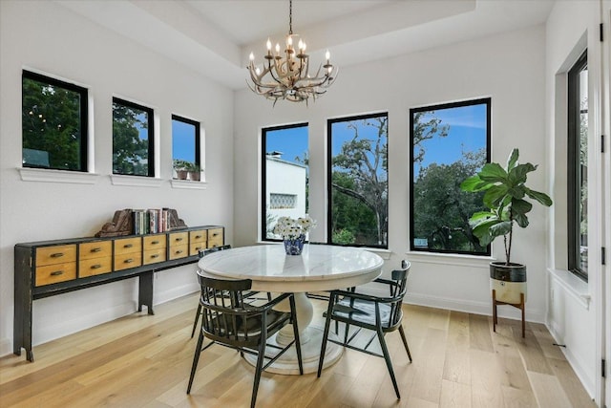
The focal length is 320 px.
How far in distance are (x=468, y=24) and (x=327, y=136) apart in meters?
2.04

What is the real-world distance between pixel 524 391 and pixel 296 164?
3638 millimetres

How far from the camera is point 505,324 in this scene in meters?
3.21

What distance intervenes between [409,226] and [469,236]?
2.20ft

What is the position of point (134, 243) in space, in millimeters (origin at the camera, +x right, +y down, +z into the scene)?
(-1765, 403, 3277)

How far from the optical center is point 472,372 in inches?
91.4

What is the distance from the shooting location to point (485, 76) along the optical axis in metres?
3.54

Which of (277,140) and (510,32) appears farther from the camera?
(277,140)

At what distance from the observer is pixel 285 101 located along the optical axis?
15.3 ft

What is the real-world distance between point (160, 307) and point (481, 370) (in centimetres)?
334

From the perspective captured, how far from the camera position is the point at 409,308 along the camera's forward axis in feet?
12.2

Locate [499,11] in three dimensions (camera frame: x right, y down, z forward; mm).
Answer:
(1898, -1874, 3107)

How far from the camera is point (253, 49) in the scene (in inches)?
169

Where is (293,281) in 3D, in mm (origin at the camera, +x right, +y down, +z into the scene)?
(-77, 497, 2043)

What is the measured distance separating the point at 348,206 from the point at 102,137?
3016 mm

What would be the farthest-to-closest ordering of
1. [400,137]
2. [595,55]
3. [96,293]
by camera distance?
[400,137], [96,293], [595,55]

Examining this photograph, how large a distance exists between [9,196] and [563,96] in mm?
4939

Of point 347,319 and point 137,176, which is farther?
point 137,176

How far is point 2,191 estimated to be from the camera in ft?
8.55

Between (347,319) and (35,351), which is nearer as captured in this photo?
(347,319)

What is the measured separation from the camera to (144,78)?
3.77 m

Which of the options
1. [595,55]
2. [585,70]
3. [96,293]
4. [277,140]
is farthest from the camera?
[277,140]

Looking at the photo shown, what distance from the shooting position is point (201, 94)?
15.0 ft
